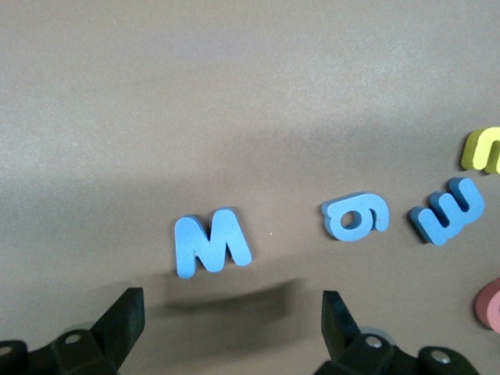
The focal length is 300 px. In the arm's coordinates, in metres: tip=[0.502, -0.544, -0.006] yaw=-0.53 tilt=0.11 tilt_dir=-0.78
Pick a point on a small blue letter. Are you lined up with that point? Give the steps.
Small blue letter: at (369, 207)
Spot straight below the gripper: (233, 304)
Offset right in the image ≈ 0.073 m
Offset up in the image ≈ 0.052 m
Image right, in the arm's axes = (cos(yaw), sin(yaw)) = (cos(-0.53), sin(-0.53)) = (0.863, -0.506)
Image up, in the arm's axes = (-sin(yaw), cos(yaw)) = (0.506, 0.863)
Move = offset right * image right + offset up * image up = 0.073 * (0.863, -0.506) + 0.052 * (0.506, 0.863) = (0.089, 0.008) m
Goal = tip + move = (0.502, -0.544) + (0.089, 0.008) = (0.591, -0.536) m
Distance to move = sqrt(0.089^2 + 0.008^2) = 0.089 m
Lined up (within 0.02 m)? 0.089 >= 0.02, so no
